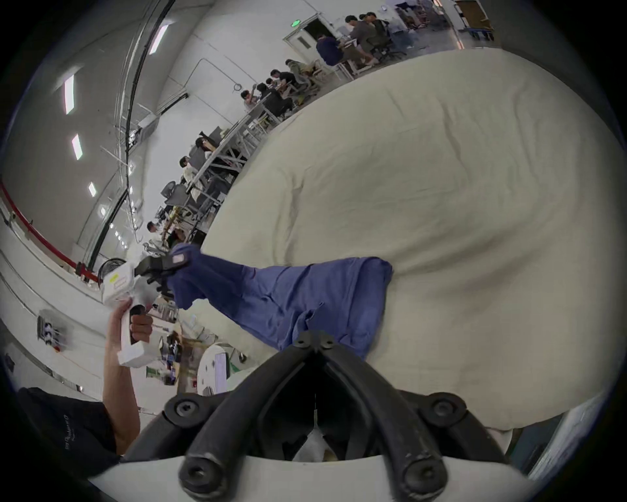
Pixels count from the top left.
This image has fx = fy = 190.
Operator: From the camera, how far is the surface at 241,231? In centimeters, please. Number only.
Robot: 66.0
Operator: farther from camera: the surface at 283,128 than the surface at 359,312? Yes or no?
Robot: yes
Operator: is the surface at 273,105 behind the surface at 263,168 depth-wise
Yes or no?
Robot: yes
Operator: The surface at 429,219 or the surface at 358,182, which one's closer?
Robot: surface at 429,219
Operator: Tell me the distance between the surface at 273,105 and the surface at 359,312. In centimeters, please. Number only.
Robot: 436.7
Operator: What distance is there between the surface at 429,219 and the surface at 283,128? In centimeters, please. Number only.
Robot: 120.2
Operator: If you measured straight from the surface at 358,182 to the surface at 263,168 with a ruler, what would you get? In centimeters, please. Number only.
Robot: 66.2
